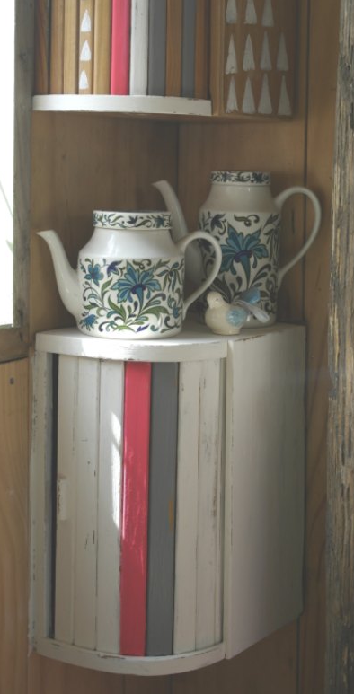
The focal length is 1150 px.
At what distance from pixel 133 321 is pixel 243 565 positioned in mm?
502

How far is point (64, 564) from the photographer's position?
206 cm

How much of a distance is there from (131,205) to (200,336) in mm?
364

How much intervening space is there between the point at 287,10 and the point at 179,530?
987mm

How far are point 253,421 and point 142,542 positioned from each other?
1.01 feet

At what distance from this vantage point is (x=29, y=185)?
6.58 ft

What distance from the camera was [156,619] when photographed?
2.00 metres

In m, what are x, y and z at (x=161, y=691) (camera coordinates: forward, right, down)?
(2.49, -0.03, 0.74)

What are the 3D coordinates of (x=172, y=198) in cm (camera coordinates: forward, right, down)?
(221, -1, -29)

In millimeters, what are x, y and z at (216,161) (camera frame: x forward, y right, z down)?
(2345, 80, -381)

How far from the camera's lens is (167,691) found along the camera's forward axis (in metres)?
2.50

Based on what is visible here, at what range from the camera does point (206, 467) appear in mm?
2012

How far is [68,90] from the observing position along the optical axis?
1.95 meters

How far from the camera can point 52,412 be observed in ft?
6.75

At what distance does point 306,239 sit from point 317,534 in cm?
59

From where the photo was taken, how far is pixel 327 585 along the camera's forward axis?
80.2 inches

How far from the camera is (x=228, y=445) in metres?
2.03

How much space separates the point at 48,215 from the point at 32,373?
0.29m
